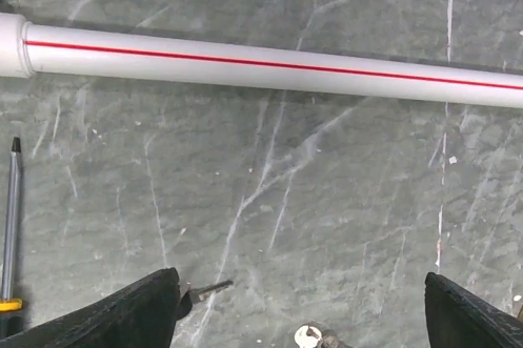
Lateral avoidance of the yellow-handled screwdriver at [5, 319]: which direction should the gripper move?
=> right
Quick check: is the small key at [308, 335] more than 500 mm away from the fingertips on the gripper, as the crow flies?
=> no
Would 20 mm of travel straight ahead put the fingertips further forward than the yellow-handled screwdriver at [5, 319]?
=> no
